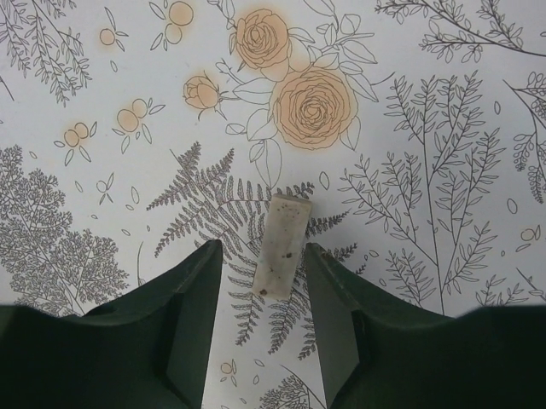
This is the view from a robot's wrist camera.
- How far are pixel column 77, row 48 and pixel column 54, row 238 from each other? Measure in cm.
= 11
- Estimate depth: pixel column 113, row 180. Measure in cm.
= 19
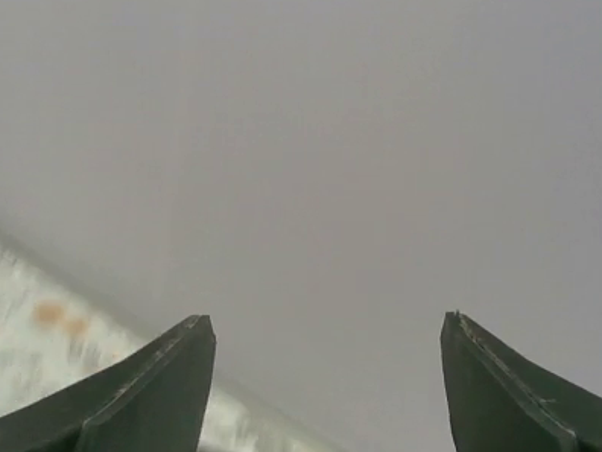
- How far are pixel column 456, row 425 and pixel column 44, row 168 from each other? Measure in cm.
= 76
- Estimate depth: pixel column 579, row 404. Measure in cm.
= 8
